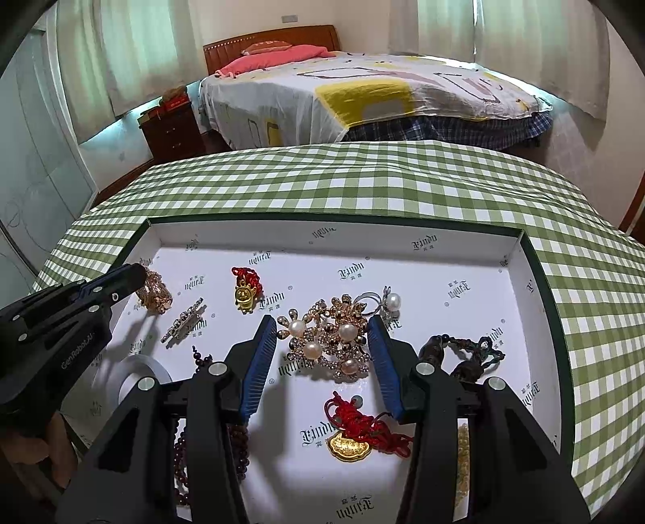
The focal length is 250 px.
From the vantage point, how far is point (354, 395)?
0.392 feet

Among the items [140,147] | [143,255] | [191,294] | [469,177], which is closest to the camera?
[191,294]

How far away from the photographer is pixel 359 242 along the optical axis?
176mm

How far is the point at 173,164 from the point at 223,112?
0.774m

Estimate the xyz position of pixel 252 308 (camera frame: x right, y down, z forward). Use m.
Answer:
(-0.048, 0.033, 0.163)

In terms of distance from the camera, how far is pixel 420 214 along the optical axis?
0.208 m

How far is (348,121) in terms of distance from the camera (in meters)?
0.397

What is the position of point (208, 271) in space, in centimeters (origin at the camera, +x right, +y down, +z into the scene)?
(-9.4, 0.9, 19.0)

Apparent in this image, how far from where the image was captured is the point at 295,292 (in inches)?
6.64

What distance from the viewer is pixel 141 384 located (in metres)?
0.060

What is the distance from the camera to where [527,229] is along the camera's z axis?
180 mm

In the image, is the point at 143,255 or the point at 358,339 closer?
the point at 358,339

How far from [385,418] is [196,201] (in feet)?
0.964

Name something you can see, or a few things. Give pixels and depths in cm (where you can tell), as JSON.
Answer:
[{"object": "dark cord bracelet", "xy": [470, 369]}, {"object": "tape roll", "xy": [135, 375]}, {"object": "pearl ring", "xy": [390, 302]}, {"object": "red knot", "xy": [244, 292], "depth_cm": 16.1}, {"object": "silver rhinestone clip", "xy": [184, 321], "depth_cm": 15.2}, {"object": "red-knotted gold ingot charm", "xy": [351, 437], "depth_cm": 9.9}]

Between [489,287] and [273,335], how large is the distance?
14.9cm

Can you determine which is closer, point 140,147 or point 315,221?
point 315,221

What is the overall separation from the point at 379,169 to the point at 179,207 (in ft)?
0.798

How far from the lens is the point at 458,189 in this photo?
22.0cm
